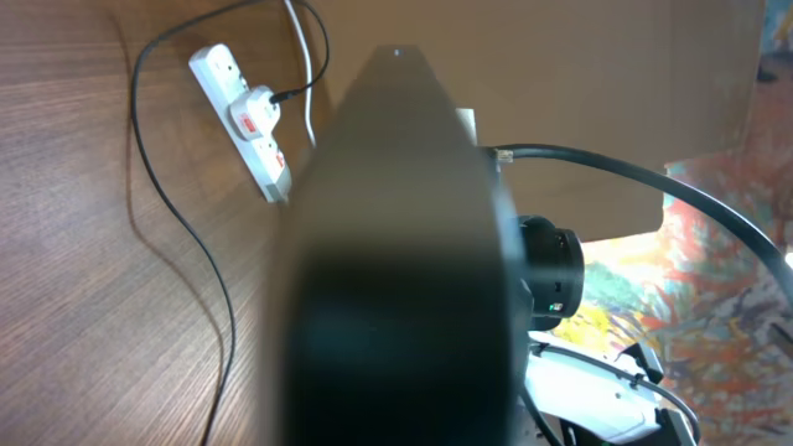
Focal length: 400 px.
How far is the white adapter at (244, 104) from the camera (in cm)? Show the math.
Physical span: about 19.2 cm
Opposite edges: (211, 46), (290, 183)
Span in pixels = sqrt((290 - 211)^2 + (183 - 46)^2) = 158 px
Depth = focal length * physical span / span in pixels = 400 * 19.2 / 158 = 48.6 cm
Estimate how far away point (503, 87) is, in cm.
75.3
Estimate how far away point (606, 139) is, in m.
0.777
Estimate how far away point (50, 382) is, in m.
0.263
